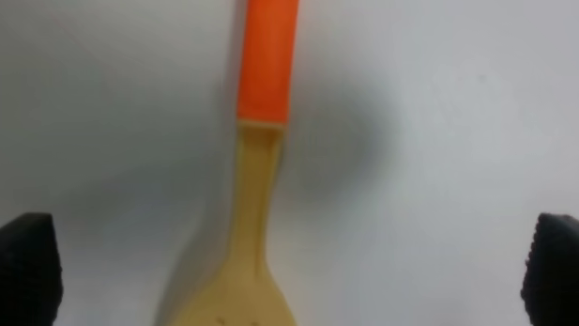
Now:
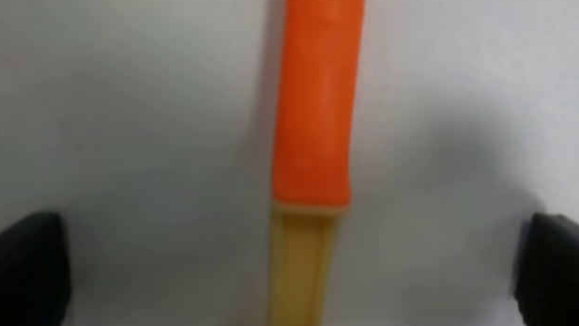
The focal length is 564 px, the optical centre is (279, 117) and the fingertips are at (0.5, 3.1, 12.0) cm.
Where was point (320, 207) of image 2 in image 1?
[269, 122]
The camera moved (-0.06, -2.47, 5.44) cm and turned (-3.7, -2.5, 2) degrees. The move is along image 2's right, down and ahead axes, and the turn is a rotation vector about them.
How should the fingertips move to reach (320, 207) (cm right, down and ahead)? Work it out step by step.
Match in image 1: (269, 122)
Lens distortion: small
Corrected for the turn = (269, 122) rotated by (3.7, 2.5, -2) degrees = (293, 85)
Shift in y = 85 - 207 = -122 px
Pixels from centre = 85 - 117 = -32 px
Depth = (focal length × move down - pixels from centre × move ahead) / shift = (564 × (-2.47) - (-32) × 5.44) / (-122) = (-1393.08 - (-174.08)) / (-122) = -1219 / (-122) = 10.0 cm
Right of the camera = (x - centre x) × depth / focal length = (320 - 279) × 10.0 / 564 = 0.7 cm
Down from the camera = (y - centre y) × depth / focal length = (207 - 117) × 10.0 / 564 = 1.6 cm
From the fingertips = (right, down, depth) - fingertips = (0.7, 1.6, 10.0) - (0.5, 3.1, 12.0) = (0.2, -1.5, -2.0) cm
Between the fingers? no
